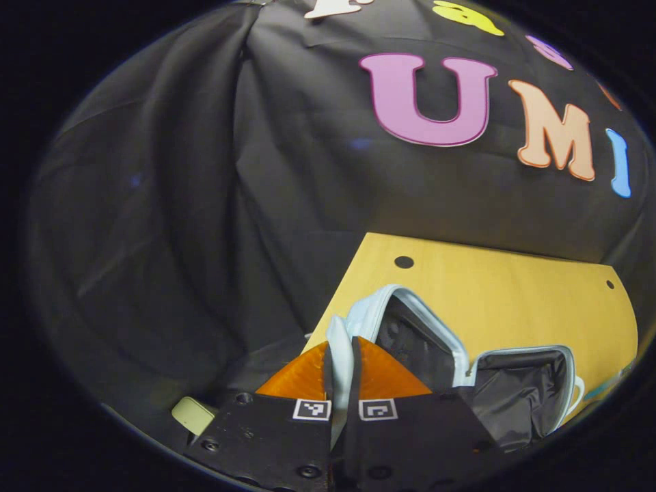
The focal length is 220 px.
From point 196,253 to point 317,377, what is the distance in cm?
57.0

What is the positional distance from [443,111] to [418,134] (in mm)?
94

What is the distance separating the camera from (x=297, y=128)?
19.58 inches

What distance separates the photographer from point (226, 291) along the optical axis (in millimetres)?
640

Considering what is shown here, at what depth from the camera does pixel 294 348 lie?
0.884m

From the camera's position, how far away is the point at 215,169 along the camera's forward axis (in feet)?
1.672

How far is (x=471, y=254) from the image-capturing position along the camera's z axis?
0.527 metres

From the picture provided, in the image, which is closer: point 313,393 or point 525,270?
point 313,393

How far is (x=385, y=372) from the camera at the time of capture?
8.9 centimetres

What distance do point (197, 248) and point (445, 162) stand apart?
69.0 cm

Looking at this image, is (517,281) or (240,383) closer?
(517,281)

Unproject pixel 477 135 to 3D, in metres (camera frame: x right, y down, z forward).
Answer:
(0.334, -0.294, 0.353)

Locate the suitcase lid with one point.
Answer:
[412, 328]

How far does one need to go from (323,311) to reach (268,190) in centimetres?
63.8

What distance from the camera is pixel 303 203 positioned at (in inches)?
26.00

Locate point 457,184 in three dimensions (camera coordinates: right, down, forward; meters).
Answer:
(0.322, -0.181, 0.461)

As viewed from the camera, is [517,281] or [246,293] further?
[246,293]

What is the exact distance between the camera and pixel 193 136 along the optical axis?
0.410 metres
